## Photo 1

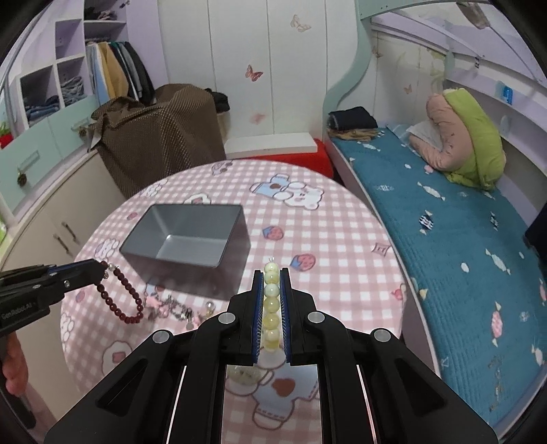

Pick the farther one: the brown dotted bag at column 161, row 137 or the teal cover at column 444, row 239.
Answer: Comparing the brown dotted bag at column 161, row 137 with the teal cover at column 444, row 239, the object at greater depth is the brown dotted bag.
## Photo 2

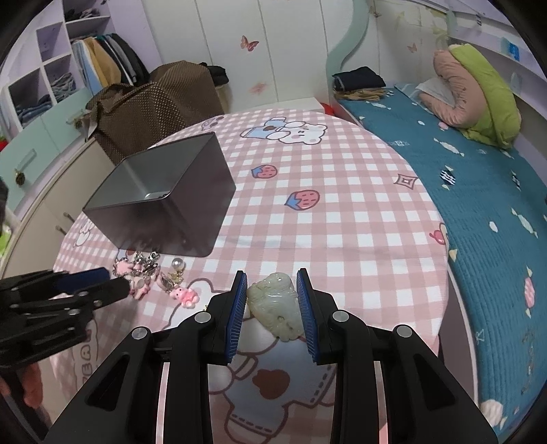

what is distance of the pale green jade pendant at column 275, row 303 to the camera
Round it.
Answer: Along the camera's viewing axis, the pale green jade pendant at column 275, row 303 is 0.1 m out.
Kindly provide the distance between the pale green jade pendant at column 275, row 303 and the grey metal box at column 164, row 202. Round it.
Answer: The direct distance between the pale green jade pendant at column 275, row 303 and the grey metal box at column 164, row 202 works out to 0.1 m.
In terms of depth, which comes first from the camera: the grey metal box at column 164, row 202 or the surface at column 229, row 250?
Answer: Comparing the grey metal box at column 164, row 202 and the surface at column 229, row 250, the smaller distance from the camera belongs to the grey metal box at column 164, row 202.
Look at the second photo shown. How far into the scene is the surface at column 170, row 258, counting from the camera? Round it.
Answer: The surface at column 170, row 258 has a depth from the camera of 0.2 m.
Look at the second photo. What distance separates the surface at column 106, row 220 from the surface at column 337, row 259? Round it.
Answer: The estimated distance from the surface at column 337, row 259 to the surface at column 106, row 220 is 0.2 m.
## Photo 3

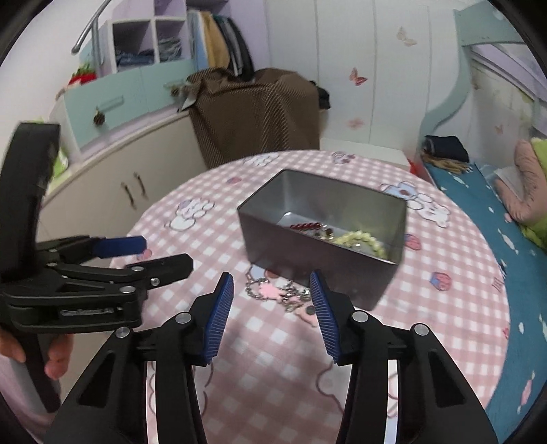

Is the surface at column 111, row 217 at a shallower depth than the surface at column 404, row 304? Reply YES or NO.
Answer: NO
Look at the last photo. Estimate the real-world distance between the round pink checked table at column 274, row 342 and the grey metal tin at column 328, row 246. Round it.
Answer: The real-world distance between the round pink checked table at column 274, row 342 and the grey metal tin at column 328, row 246 is approximately 0.1 m.
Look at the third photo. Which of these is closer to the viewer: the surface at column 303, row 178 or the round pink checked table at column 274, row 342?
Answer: Of the surface at column 303, row 178 and the round pink checked table at column 274, row 342, the camera is closer to the round pink checked table at column 274, row 342.
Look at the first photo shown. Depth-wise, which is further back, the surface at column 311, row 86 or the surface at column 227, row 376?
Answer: Measured from the camera, the farther of the surface at column 311, row 86 and the surface at column 227, row 376 is the surface at column 311, row 86.
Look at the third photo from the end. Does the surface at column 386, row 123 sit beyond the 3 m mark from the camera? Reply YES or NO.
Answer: NO
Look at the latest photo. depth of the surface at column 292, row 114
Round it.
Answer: The camera is separated from the surface at column 292, row 114 by 0.8 m.
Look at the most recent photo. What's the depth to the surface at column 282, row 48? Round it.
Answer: The z-distance from the camera to the surface at column 282, row 48 is 1.1 m.
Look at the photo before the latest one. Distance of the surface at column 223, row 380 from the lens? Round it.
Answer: The distance from the camera to the surface at column 223, row 380 is 0.1 m.
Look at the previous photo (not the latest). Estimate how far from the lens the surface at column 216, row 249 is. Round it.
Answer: The distance from the camera to the surface at column 216, row 249 is 0.2 m.
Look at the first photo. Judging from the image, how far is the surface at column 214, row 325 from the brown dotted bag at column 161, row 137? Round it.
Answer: The real-world distance between the surface at column 214, row 325 and the brown dotted bag at column 161, row 137 is approximately 0.9 m.
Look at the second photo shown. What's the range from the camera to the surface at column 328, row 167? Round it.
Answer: The distance between the lens and the surface at column 328, row 167 is 0.2 m.
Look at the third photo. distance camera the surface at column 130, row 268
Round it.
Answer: The range from the camera to the surface at column 130, row 268 is 0.1 m.
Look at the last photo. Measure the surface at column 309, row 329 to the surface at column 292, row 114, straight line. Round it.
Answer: Straight-line distance, the surface at column 309, row 329 to the surface at column 292, row 114: 0.9 m.
